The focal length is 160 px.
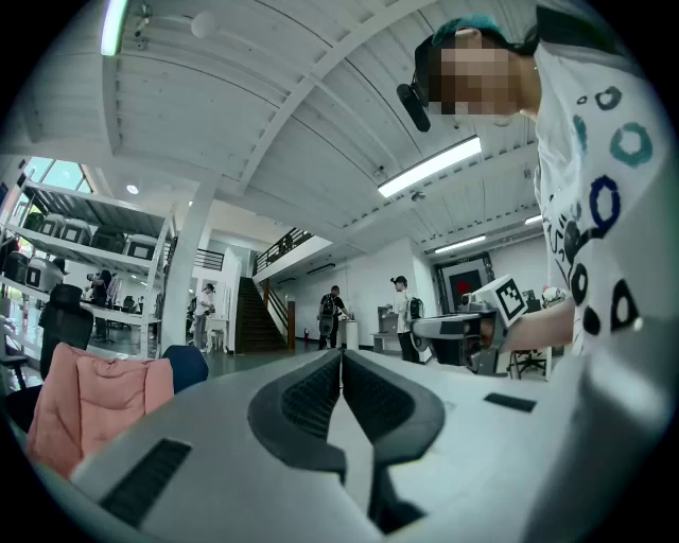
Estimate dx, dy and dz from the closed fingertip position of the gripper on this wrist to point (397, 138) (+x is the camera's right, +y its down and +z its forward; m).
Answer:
(0.660, -1.556, 1.331)

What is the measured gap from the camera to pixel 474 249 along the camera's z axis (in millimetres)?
4117

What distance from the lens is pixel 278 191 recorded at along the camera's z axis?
2.18 metres

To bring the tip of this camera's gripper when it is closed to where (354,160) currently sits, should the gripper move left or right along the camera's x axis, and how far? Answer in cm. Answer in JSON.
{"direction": "right", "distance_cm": 20.6}

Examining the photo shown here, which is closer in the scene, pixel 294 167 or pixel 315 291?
pixel 294 167

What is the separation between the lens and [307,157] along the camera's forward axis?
169.4 cm

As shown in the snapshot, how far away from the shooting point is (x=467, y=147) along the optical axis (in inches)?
41.27

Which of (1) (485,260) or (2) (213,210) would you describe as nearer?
(1) (485,260)

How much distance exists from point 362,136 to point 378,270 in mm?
2978

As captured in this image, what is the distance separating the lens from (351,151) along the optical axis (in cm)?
162.9

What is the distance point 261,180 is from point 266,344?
3.59 m

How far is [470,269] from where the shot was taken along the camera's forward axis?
4.46 m

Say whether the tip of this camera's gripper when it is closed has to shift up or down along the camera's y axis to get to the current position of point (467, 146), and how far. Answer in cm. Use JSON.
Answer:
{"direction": "up", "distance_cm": 123.7}

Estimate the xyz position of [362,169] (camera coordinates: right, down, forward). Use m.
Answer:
(0.322, -1.349, 1.887)

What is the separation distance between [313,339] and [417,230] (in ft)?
14.10

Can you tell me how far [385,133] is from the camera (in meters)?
1.39

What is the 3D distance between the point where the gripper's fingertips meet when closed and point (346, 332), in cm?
396.0

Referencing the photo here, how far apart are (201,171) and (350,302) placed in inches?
160.23

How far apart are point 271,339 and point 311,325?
1.46 m

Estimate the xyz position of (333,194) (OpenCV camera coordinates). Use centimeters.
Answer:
(-6.1, -120.1, 234.7)

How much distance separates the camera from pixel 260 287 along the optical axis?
18.167 ft

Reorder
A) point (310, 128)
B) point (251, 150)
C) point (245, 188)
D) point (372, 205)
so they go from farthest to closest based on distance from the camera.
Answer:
point (372, 205)
point (245, 188)
point (251, 150)
point (310, 128)

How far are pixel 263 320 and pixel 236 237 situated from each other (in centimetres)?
455.0

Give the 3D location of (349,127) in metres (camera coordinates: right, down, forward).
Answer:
(0.125, -1.509, 1.347)

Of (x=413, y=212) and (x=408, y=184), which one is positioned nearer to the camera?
(x=408, y=184)

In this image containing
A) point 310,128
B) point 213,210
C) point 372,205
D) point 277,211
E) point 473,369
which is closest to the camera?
point 473,369

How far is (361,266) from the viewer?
4.29 metres
